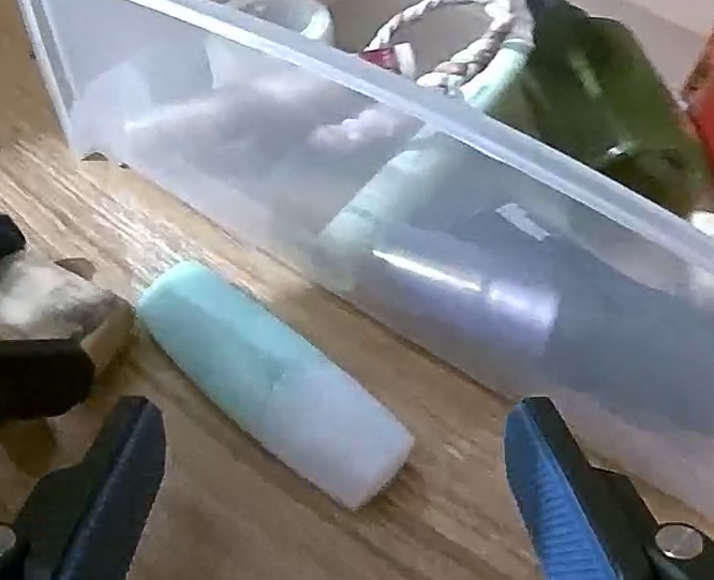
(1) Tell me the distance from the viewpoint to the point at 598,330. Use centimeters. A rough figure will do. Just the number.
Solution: 11
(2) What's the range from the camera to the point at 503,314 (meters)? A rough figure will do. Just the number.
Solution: 0.13
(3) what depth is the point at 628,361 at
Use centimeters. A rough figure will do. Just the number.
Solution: 12
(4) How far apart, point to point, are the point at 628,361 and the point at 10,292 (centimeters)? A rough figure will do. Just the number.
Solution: 14
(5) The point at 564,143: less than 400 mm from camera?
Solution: yes
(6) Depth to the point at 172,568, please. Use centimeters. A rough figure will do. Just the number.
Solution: 13
